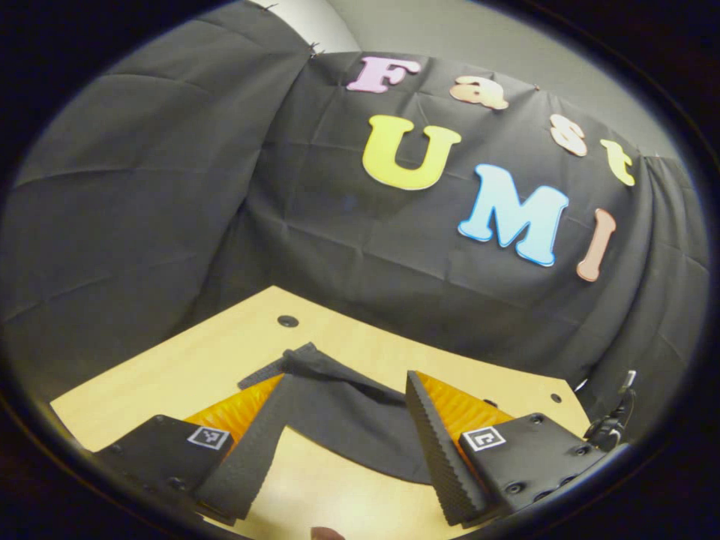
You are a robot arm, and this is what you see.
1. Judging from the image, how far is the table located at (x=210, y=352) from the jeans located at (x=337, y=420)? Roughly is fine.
308 mm
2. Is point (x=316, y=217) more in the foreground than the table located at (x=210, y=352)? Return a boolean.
False
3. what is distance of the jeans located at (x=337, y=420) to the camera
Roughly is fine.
349 mm
